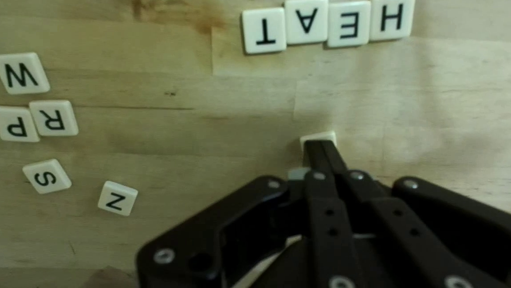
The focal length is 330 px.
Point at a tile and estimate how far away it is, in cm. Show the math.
Position in the image: (18, 66)
Edge pixels: (19, 53), (22, 94)
Span in the image = √((22 - 19)² + (94 - 53)²) = 41 px
True span ≈ 1.9 cm
Depth = focal length · true span / span in the image = 330 · 1.9 / 41 = 15.3 cm
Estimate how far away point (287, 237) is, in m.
0.13
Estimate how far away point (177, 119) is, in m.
0.17
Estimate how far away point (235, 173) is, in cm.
18.5
